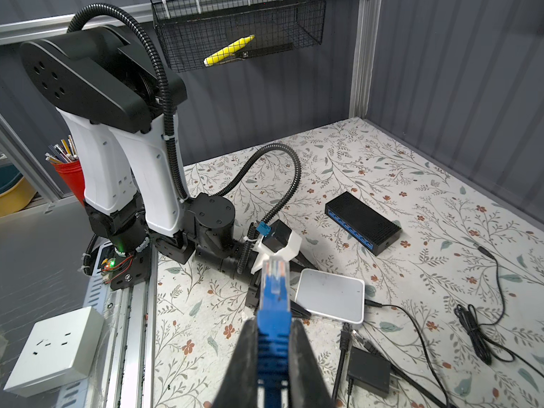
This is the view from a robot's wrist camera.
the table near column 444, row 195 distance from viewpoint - 0.536 m.
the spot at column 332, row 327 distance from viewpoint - 0.371 m.
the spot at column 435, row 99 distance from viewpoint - 0.612 m.
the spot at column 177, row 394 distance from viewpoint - 0.336 m.
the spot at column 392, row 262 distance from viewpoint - 0.436 m.
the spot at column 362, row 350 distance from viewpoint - 0.323 m.
